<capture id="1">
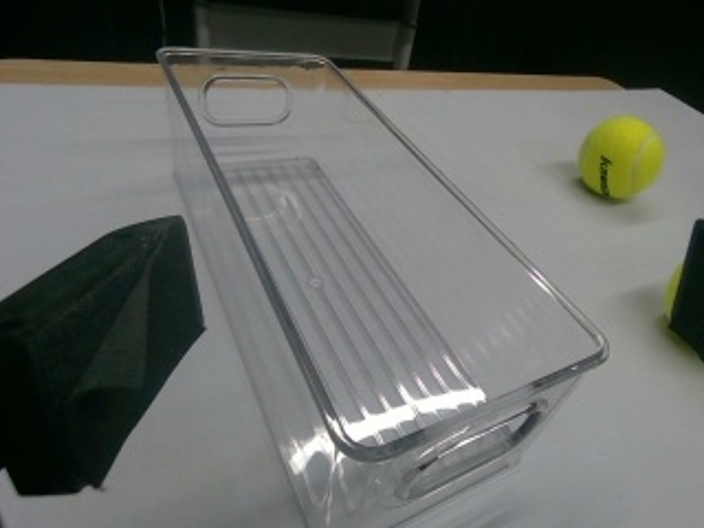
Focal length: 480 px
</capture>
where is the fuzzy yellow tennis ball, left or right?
right

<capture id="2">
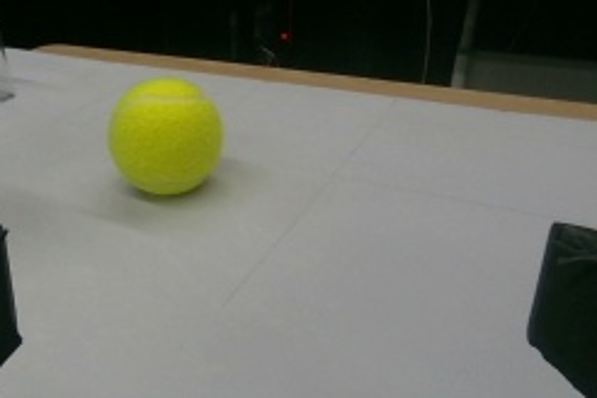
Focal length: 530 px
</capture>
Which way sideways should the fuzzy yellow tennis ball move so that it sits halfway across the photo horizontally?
right

